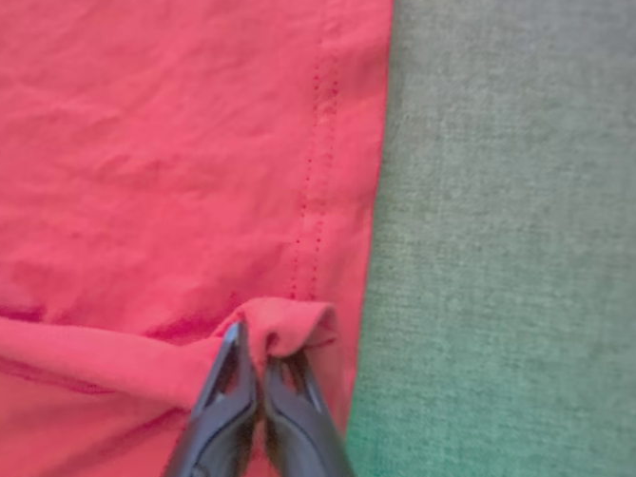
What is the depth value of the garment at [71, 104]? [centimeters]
12.9
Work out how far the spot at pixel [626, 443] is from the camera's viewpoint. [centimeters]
11.1
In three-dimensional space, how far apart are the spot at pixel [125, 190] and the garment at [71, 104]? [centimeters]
3.2
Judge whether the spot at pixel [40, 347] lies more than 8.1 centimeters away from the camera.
Yep
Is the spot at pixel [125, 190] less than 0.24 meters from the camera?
Yep
